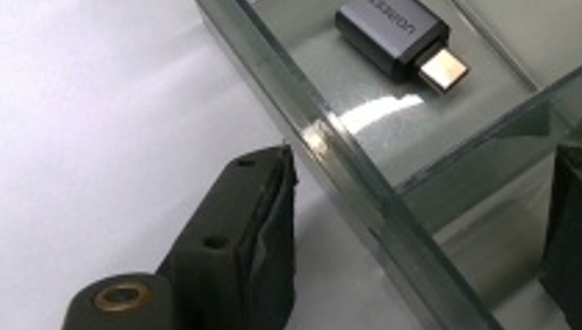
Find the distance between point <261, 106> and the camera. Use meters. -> Approximately 0.122 meters
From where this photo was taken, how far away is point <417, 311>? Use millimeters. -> Approximately 101 millimeters
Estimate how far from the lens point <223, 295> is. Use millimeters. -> Approximately 66 millimeters
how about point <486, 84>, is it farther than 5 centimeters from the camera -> Yep
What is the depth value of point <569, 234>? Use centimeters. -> Approximately 7.7 centimeters
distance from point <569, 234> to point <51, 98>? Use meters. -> Approximately 0.100 meters
